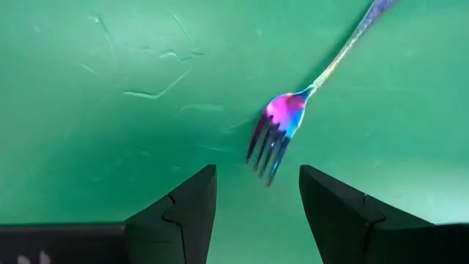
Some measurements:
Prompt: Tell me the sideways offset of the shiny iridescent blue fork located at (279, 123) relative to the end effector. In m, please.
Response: 0.014 meters right

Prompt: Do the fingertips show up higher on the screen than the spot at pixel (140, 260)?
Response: yes

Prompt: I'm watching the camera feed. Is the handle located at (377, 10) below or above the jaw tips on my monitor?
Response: above

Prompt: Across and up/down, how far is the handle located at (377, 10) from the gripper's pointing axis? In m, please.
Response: 0.081 meters right, 0.079 meters up

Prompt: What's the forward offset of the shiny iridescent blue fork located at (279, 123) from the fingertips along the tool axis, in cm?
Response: 3.1 centimeters

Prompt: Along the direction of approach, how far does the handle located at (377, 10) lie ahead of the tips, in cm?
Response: 7.6 centimeters

